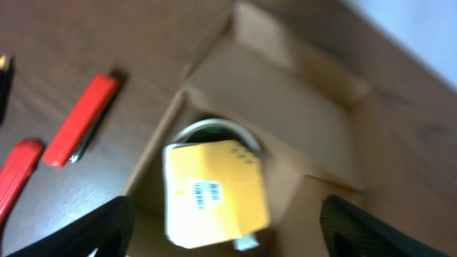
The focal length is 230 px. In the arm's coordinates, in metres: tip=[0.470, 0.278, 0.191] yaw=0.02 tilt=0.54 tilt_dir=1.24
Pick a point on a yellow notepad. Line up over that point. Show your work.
Yellow notepad: at (216, 202)
Where the gripper would land: (202, 178)
Gap right in the image: about 0.012 m
Gap up in the image: about -0.019 m
Image right, in the arm's axes = (cos(yaw), sin(yaw)) = (cos(0.02), sin(0.02)) = (1.000, 0.020)
Image up, in the arm's axes = (-sin(yaw), cos(yaw)) = (-0.020, 1.000)
Move = gap right * image right + gap up * image up = 0.012 * (1.000, 0.020) + (-0.019) * (-0.020, 1.000) = (0.012, -0.019) m
Target = tip + move = (0.470, 0.278) + (0.012, -0.019) = (0.482, 0.259) m
Distance to move = sqrt(0.012^2 + (-0.019)^2) = 0.022 m
Lined up before moving (within 0.02 m)? 0.022 >= 0.02, so no
